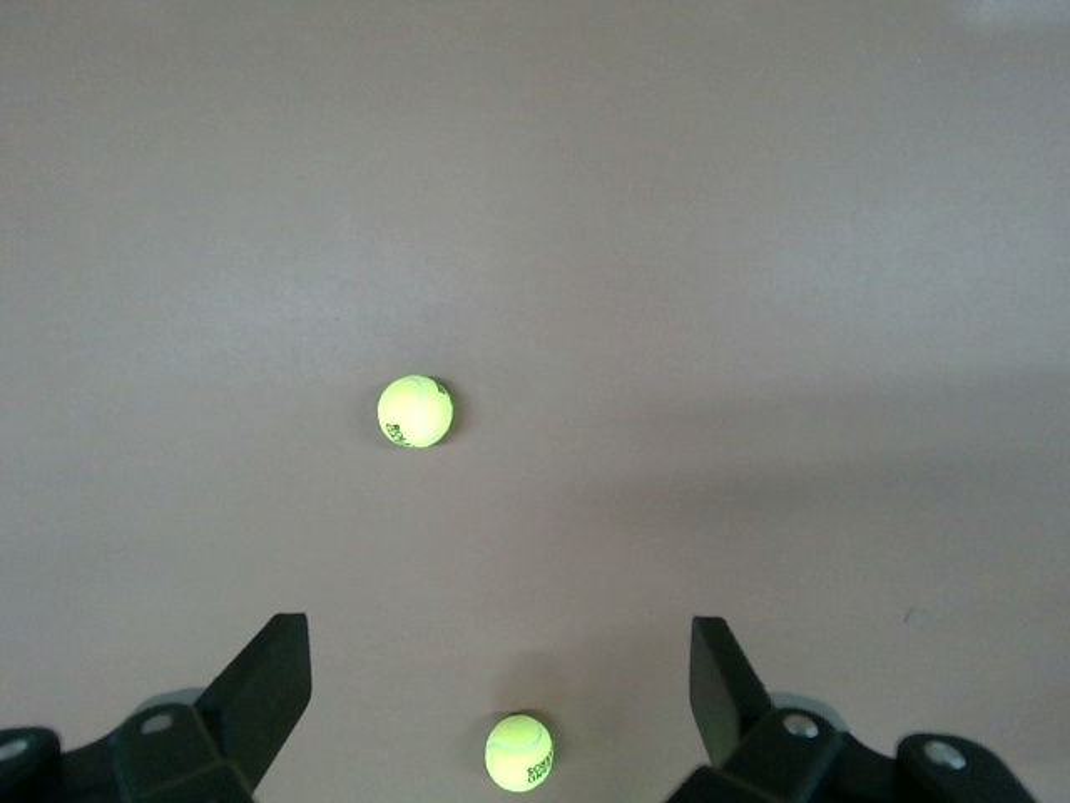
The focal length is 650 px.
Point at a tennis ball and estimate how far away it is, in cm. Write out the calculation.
Position in the image: (519, 743)
Opposite edges: (485, 753), (552, 753)
Span in pixels = 552 - 485 = 67 px
True span ≈ 6.6 cm
Distance from the camera = focal length × true span / span in pixels = 650 × 6.6 / 67 = 64.0 cm
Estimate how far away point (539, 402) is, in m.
0.643
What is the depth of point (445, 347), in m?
0.636
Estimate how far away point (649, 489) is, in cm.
65.3
